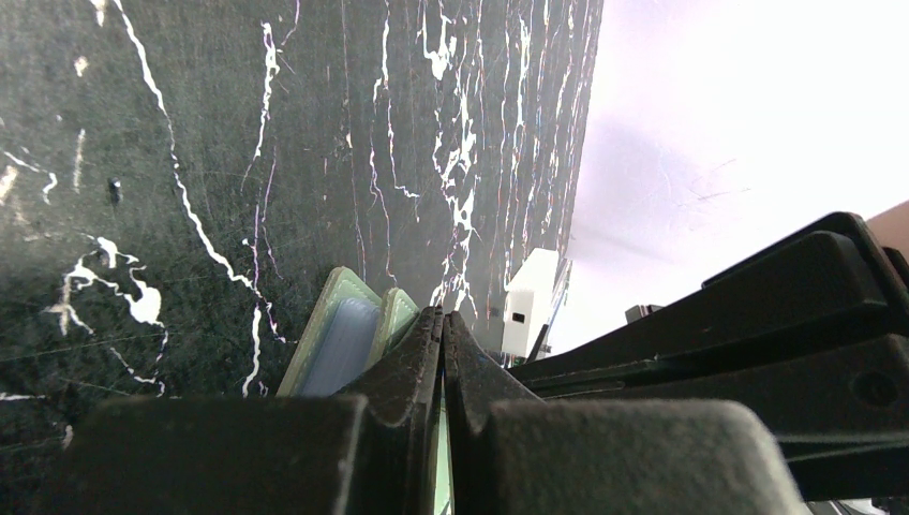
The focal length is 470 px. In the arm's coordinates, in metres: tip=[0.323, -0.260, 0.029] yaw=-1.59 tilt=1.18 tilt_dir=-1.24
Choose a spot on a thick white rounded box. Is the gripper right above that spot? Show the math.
Thick white rounded box: at (530, 300)
Where the gripper would land: (438, 317)
Error right in the picture ≈ 0.201 m
Error up in the picture ≈ -0.133 m, ignoring height (the point only appears above the landing spot because of the viewpoint)
Picture right, in the arm's axes = (cos(yaw), sin(yaw)) = (cos(-1.59), sin(-1.59)) = (-0.019, -1.000)
Picture up, in the arm's axes = (-sin(yaw), cos(yaw)) = (1.000, -0.019)
Move = error right × picture right + error up × picture up = 0.201 × (-0.019, -1.000) + (-0.133) × (1.000, -0.019) = (-0.137, -0.198) m
Target = tip + move = (0.323, -0.260) + (-0.137, -0.198) = (0.186, -0.458) m
Distance to move = √((-0.137)² + (-0.198)²) = 0.241 m
Lined up (within 0.02 m)? 0.241 ≥ 0.02, so no
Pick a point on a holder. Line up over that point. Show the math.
Holder: at (342, 342)
Where the gripper would land: (438, 317)
Error right in the picture ≈ -0.026 m
Error up in the picture ≈ 0.003 m
Picture right, in the arm's axes = (cos(yaw), sin(yaw)) = (cos(-1.59), sin(-1.59)) = (-0.019, -1.000)
Picture up, in the arm's axes = (-sin(yaw), cos(yaw)) = (1.000, -0.019)
Move = error right × picture right + error up × picture up = -0.026 × (-0.019, -1.000) + 0.003 × (1.000, -0.019) = (0.003, 0.026) m
Target = tip + move = (0.323, -0.260) + (0.003, 0.026) = (0.326, -0.234) m
Distance to move = √(0.003² + 0.026²) = 0.026 m
Lined up to begin with (within 0.02 m)? 0.026 ≥ 0.02, so no
